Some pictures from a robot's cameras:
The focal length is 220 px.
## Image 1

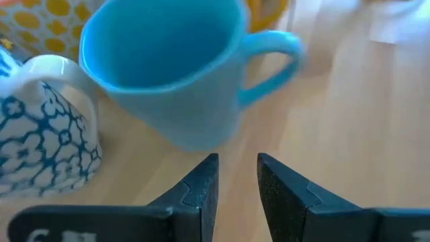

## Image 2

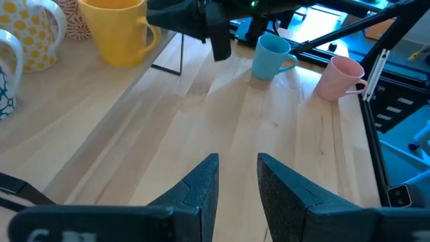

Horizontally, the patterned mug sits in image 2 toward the left.
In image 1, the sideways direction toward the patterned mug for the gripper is left.
